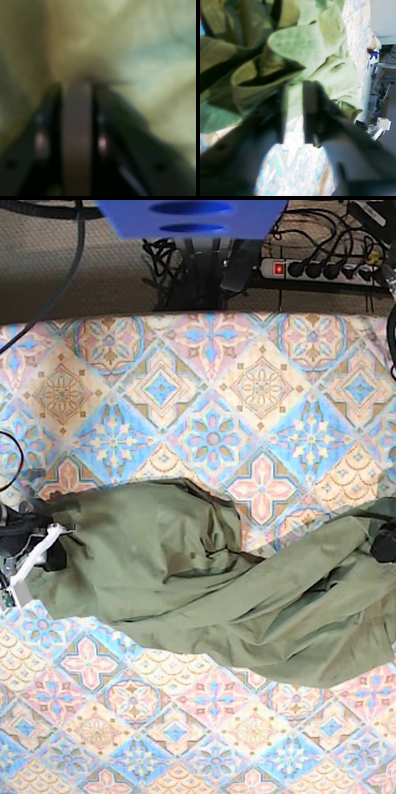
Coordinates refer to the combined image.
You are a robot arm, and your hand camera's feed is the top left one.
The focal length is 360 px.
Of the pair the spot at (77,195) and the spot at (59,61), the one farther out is the spot at (59,61).
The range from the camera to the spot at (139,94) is 118mm.
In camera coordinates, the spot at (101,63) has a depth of 123mm.
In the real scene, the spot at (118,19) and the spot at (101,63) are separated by 15mm, point to point.
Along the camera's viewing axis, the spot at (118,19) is 124mm out.
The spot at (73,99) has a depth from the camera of 104mm.
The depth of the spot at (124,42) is 121mm.
